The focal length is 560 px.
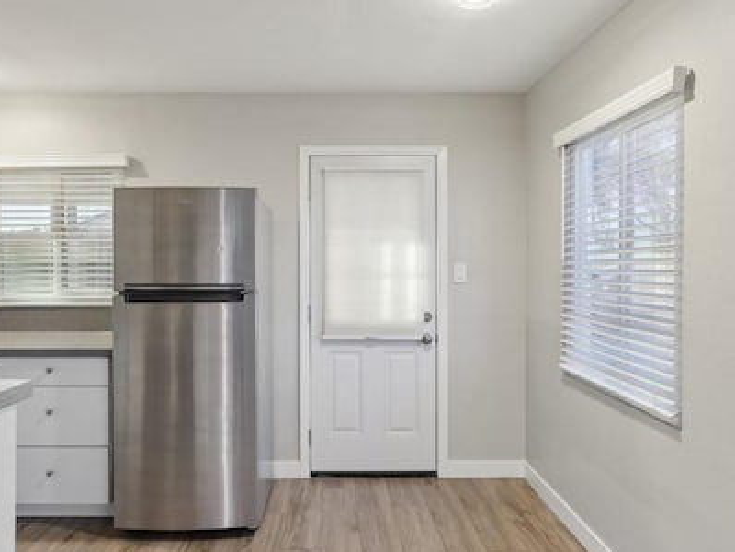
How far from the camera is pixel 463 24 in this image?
252cm

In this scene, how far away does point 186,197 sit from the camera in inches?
106

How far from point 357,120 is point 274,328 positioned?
4.61ft

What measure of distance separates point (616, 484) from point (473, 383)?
4.08 ft

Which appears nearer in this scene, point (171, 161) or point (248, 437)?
point (248, 437)

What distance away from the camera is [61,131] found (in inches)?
136

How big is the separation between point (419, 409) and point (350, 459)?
0.54 m

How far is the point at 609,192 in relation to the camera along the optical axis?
8.43 ft

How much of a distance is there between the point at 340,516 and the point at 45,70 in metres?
2.92

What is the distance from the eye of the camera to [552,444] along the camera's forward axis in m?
3.17

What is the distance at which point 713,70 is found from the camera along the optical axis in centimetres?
182

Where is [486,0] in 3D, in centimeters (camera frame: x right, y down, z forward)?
(46, -107, 221)

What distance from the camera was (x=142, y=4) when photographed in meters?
2.27

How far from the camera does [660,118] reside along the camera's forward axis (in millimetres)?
2152

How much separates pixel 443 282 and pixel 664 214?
1586 mm

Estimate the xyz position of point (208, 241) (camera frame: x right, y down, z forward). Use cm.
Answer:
(-78, -17, 272)

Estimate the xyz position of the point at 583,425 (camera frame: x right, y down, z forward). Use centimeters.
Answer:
(103, 72, 276)

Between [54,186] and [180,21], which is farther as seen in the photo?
[54,186]

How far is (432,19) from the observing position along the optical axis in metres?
2.46

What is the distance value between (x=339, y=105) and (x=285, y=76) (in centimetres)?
46
